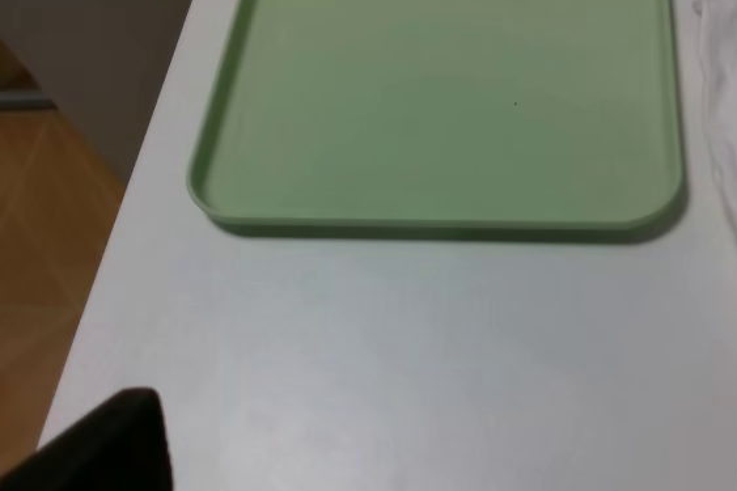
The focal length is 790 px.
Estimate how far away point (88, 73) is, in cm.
100.1
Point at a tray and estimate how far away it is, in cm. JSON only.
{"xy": [445, 70], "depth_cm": 44.7}
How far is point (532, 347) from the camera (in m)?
0.359
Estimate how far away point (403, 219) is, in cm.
39.6
